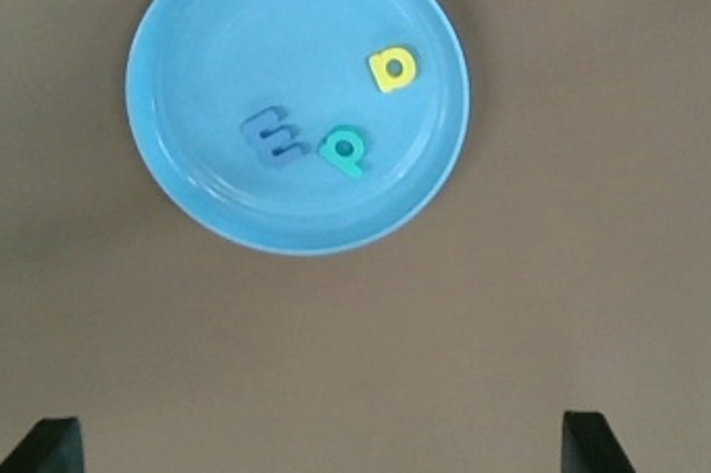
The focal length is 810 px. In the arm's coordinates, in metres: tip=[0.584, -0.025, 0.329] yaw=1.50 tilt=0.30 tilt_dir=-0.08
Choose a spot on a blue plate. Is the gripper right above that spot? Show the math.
Blue plate: at (299, 73)
Spot straight below the gripper: (358, 17)
Gap right in the image ~ -0.036 m
Gap up in the image ~ -0.034 m
Image right, in the arm's axes = (cos(yaw), sin(yaw)) = (cos(1.50), sin(1.50)) = (0.071, 0.997)
Image up, in the arm's axes = (-sin(yaw), cos(yaw)) = (-0.997, 0.071)
Move = gap right * image right + gap up * image up = -0.036 * (0.071, 0.997) + (-0.034) * (-0.997, 0.071) = (0.031, -0.038) m
Target = tip + move = (0.584, -0.025) + (0.031, -0.038) = (0.615, -0.063) m
Length of the move = sqrt(0.031**2 + (-0.038)**2) = 0.049 m
Lined up (within 0.02 m)? 0.049 >= 0.02, so no
